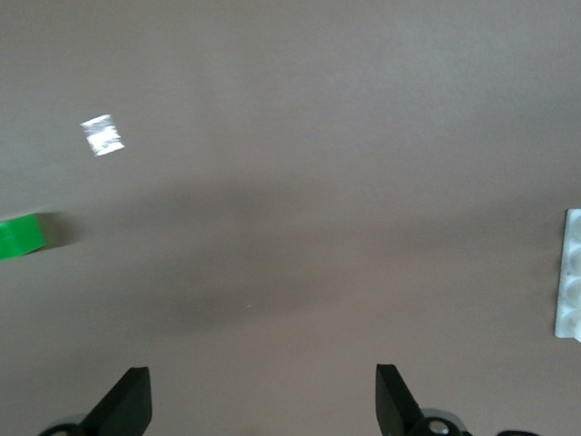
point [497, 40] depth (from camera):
12.4 inches
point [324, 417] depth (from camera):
15.3 inches
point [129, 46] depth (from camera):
12.4 inches
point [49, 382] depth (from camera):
15.0 inches
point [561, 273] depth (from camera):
14.0 inches
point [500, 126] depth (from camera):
12.9 inches
